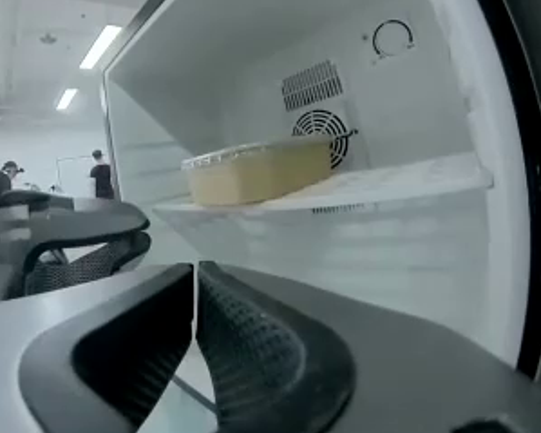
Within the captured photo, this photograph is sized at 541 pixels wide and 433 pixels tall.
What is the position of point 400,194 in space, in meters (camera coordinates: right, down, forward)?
(0.078, -0.010, 0.166)

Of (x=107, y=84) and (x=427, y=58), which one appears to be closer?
(x=427, y=58)

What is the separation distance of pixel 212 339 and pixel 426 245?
0.29 meters

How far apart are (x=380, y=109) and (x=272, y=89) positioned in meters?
0.15

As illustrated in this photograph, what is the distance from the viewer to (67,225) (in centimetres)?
13.4

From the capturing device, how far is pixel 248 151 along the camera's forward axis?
0.22 meters

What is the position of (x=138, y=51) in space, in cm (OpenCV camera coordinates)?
(-14.3, -17.8, 24.0)

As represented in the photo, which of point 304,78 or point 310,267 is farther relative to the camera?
point 310,267

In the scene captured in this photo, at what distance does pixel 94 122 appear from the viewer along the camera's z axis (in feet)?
13.79

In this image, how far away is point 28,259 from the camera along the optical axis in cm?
12.5

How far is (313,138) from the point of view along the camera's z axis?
0.27 metres

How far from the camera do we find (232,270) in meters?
0.11

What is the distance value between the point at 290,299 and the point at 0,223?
15.6 centimetres

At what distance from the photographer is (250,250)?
1.592ft

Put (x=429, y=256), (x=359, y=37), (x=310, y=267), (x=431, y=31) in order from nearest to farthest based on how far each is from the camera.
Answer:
(x=431, y=31)
(x=359, y=37)
(x=429, y=256)
(x=310, y=267)

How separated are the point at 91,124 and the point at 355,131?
5411 millimetres

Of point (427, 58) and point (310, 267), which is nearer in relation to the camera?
point (427, 58)

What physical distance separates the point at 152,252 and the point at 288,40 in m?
0.33

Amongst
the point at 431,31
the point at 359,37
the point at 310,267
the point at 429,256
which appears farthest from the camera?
the point at 310,267

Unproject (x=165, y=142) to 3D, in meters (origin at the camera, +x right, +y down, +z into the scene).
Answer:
(-0.147, -0.101, 0.359)

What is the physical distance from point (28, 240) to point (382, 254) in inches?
14.06

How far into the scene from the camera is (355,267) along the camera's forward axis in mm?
381

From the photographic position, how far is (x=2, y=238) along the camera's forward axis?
112 mm
